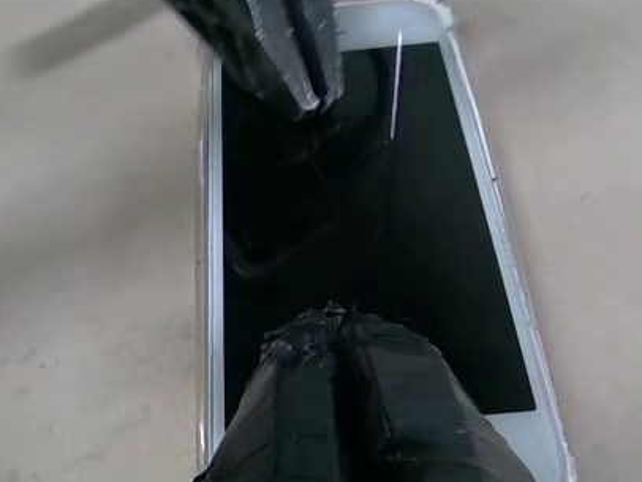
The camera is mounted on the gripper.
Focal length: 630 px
<question>How far is the surface at (424, 89) located from the surface at (154, 112)? Measure in centimeters. Just the number.</question>
<answer>6.0</answer>
<question>Which one is more in the foreground, the surface at (185, 297) or the surface at (424, 89)?</question>
<answer>surface at (185, 297)</answer>
<question>depth from camera for the surface at (141, 155)
Measure in centimeters. Just the number.</question>
<answer>13.5</answer>
<question>Between the surface at (109, 285) and the surface at (612, 119), which is nearer the lens?</question>
<answer>surface at (109, 285)</answer>
<question>Quick one: depth of the surface at (21, 41)? Measure in centimeters. Just the number.</question>
<answer>15.2</answer>
<question>Work out how far the surface at (154, 112) is from the camera's viewpoint. Measure in centimeters. Just the number.</question>
<answer>14.0</answer>
